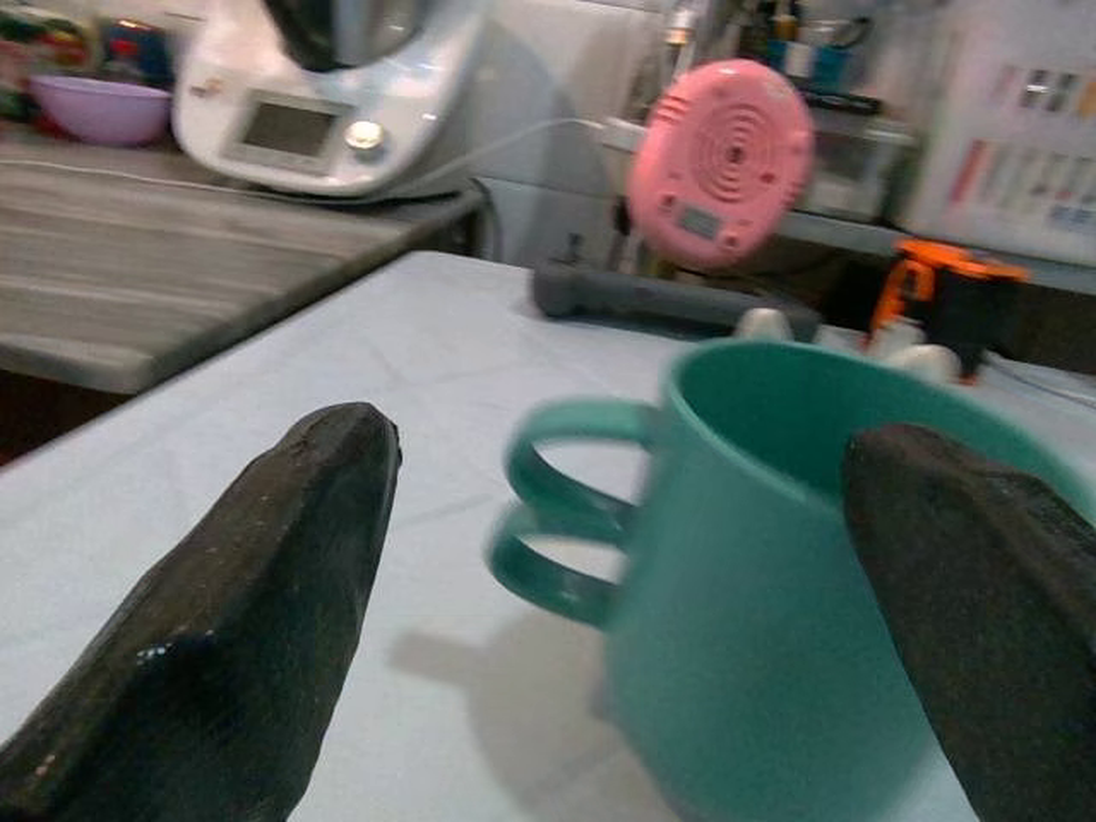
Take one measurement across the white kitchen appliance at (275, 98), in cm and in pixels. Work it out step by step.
Real size ≈ 29.5 cm
Edge pixels: (175, 98), (456, 98)
Size in pixels = 456 - 175 = 281 px
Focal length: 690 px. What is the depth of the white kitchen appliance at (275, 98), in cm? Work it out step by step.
Distance from the camera = focal length · real size / size in pixels = 690 · 29.5 / 281 = 72.4 cm
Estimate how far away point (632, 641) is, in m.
0.16
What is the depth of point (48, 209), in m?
0.54
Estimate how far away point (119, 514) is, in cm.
22.1
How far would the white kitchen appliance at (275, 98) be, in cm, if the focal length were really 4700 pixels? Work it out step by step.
Distance from the camera = focal length · real size / size in pixels = 4700 · 29.5 / 281 = 493.4 cm
